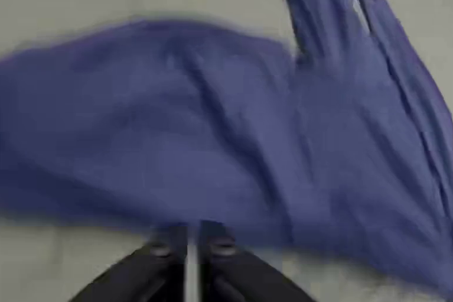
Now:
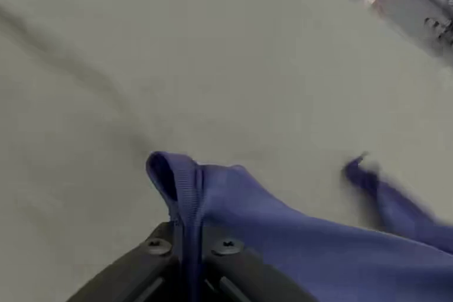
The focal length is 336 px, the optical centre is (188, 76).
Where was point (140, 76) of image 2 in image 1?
out of view
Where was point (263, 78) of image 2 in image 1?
out of view
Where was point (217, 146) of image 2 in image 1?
out of view
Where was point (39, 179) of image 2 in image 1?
out of view
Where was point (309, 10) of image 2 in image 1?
out of view
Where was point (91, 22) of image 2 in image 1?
out of view
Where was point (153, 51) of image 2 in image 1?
out of view
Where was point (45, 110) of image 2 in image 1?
out of view
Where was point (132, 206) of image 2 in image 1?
out of view
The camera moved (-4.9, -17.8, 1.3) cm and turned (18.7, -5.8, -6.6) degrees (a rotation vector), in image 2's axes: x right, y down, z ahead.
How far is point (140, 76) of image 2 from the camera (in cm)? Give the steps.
Match in image 1: out of view, so can't triangulate
Depth ≈ 45.5 cm
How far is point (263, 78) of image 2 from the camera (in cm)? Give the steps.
Match in image 1: out of view, so can't triangulate
Depth ≈ 56.1 cm
